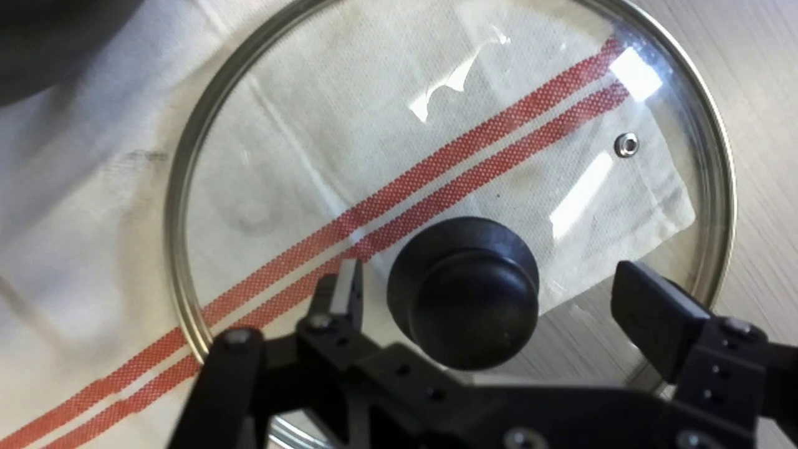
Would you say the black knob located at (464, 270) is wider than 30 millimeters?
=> Yes
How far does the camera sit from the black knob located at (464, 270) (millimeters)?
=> 171 millimeters
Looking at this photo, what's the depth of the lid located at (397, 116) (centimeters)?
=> 19 centimeters
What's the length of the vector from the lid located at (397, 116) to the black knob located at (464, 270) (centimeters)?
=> 7 centimeters
